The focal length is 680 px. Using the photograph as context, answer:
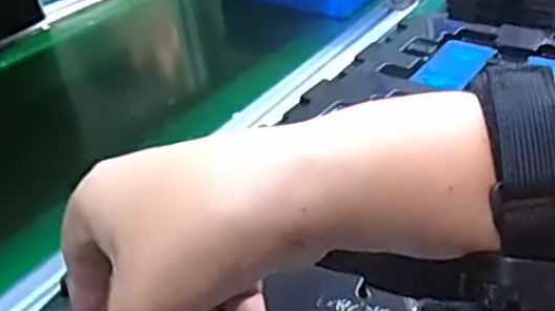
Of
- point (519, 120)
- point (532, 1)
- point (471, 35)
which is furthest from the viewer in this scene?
point (532, 1)

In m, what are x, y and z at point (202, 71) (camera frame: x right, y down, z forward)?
(-0.108, -0.129, 1.086)

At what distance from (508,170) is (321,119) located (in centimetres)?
5.9

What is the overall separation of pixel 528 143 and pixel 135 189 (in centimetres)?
12.5

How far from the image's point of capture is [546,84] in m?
0.205

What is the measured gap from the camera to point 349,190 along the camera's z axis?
8.09 inches

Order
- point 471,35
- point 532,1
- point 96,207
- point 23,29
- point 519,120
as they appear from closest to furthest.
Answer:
1. point 519,120
2. point 96,207
3. point 471,35
4. point 532,1
5. point 23,29

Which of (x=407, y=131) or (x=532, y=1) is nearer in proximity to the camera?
(x=407, y=131)

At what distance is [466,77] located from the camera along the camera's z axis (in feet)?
1.705

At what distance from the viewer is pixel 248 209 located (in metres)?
0.209

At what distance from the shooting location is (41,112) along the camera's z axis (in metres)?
0.892

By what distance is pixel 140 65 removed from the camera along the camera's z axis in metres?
1.641

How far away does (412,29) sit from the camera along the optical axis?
585mm

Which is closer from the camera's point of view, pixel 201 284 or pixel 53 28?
pixel 201 284

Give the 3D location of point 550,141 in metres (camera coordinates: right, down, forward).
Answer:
(0.082, -0.004, 0.196)

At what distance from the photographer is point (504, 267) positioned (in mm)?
199

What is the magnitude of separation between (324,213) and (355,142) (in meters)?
0.023

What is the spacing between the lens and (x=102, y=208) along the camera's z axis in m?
0.242

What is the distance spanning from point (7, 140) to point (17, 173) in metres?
0.040

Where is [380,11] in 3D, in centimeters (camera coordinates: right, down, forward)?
(12.1, -17.1, 79.1)

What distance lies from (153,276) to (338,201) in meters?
0.061

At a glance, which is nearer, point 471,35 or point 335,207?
point 335,207
